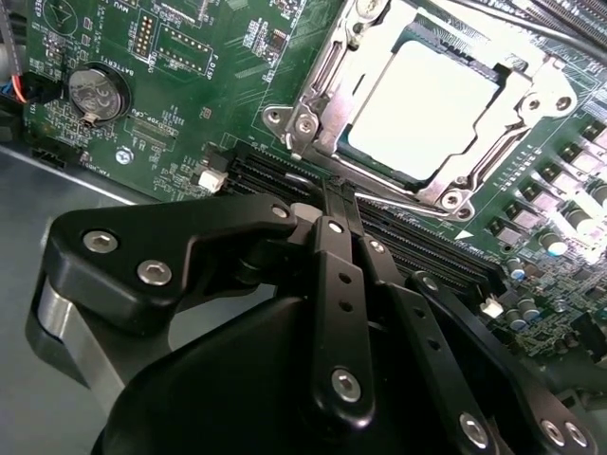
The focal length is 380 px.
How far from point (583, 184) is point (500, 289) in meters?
0.057

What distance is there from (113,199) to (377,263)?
12.4 centimetres

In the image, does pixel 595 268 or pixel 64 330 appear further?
pixel 595 268

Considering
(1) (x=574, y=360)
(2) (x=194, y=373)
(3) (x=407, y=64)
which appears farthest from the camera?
(1) (x=574, y=360)

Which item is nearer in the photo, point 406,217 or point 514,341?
point 406,217

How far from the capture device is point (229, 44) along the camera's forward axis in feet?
0.446

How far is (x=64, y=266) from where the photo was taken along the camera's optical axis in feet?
0.223

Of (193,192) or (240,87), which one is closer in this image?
(240,87)

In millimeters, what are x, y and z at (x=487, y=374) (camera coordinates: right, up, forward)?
(46, -37, 93)

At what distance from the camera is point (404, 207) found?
0.545ft

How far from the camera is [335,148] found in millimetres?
148

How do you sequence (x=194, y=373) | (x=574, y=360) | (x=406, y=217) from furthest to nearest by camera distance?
(x=574, y=360)
(x=406, y=217)
(x=194, y=373)

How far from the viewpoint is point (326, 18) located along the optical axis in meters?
0.129

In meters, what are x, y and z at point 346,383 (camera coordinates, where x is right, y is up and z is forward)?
(0.008, -0.027, 0.065)

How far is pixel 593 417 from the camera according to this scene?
6.65 inches

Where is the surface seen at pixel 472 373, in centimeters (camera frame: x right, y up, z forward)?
(4.4, -3.8, 9.6)

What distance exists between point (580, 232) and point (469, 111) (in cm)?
7.9

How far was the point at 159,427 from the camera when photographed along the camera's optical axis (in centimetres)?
5.3

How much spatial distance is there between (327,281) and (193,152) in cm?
10.1

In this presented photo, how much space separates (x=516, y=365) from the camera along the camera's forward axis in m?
0.094

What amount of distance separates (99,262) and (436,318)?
0.290ft

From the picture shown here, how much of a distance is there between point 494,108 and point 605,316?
0.144 metres

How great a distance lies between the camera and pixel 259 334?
7.6 cm
